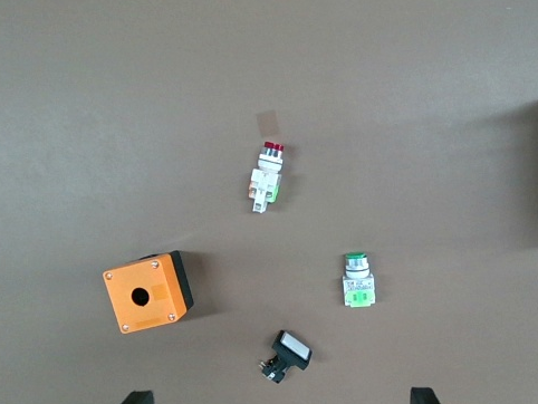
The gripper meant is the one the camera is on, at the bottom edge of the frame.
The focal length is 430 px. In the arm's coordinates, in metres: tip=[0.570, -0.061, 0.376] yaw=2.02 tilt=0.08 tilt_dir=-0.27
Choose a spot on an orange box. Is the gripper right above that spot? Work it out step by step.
Orange box: pixel (149, 289)
Where the gripper would land: (319, 240)
Offset right in the picture ≈ -0.194 m
Offset up in the picture ≈ -0.043 m
Picture right, in the arm's axes = (cos(yaw), sin(yaw)) = (cos(2.02), sin(2.02)) = (-0.434, 0.901)
Picture up, in the arm's axes = (-sin(yaw), cos(yaw)) = (-0.901, -0.434)
Move = offset right × picture right + offset up × picture up = -0.194 × (-0.434, 0.901) + (-0.043) × (-0.901, -0.434) = (0.123, -0.156) m
New position = tip + move = (0.570, -0.061) + (0.123, -0.156) = (0.693, -0.217) m
Distance to move = √(0.123² + (-0.156)²) = 0.199 m
Lined up (within 0.02 m)? 0.199 ≥ 0.02, so no
